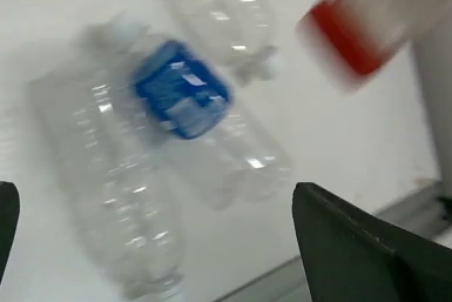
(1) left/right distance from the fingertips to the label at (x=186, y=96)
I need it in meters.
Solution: 0.017 m to the right
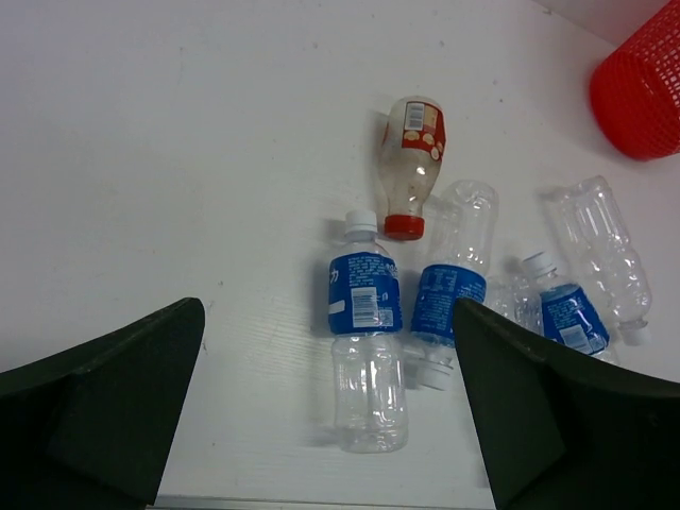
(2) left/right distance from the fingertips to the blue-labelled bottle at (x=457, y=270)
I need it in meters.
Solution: 0.114 m to the right
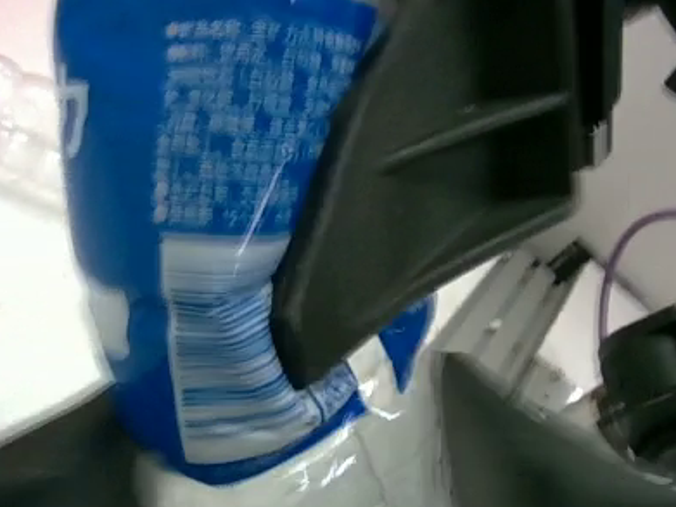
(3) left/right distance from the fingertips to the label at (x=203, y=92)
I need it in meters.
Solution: 0.012 m to the left
